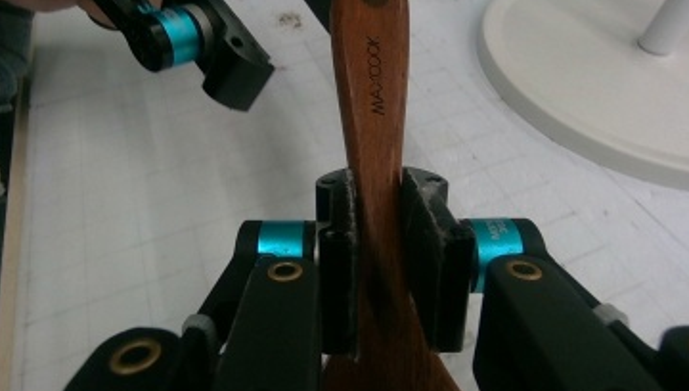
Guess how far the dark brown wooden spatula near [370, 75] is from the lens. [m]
0.100 m
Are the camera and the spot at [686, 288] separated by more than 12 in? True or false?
false
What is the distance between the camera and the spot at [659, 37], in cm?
24.5 cm
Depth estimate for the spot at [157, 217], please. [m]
0.191 m
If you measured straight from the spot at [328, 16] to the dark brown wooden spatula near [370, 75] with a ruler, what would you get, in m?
0.079 m
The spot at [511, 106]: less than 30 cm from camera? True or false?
true
